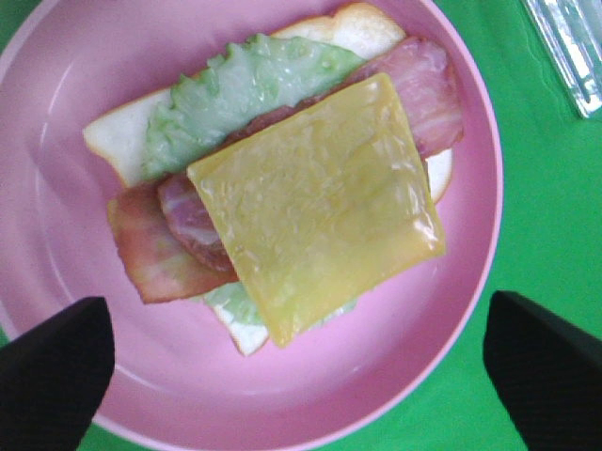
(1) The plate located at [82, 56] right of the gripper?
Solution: Nope
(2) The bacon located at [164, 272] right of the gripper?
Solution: Nope
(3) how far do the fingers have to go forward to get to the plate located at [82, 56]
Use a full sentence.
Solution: Along where the gripper points, the separation between its tips and the plate located at [82, 56] is 3.0in.
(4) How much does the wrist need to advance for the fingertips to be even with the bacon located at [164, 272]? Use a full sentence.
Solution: For the fingertips to be even with the bacon located at [164, 272], the arm must advance 1.8in.
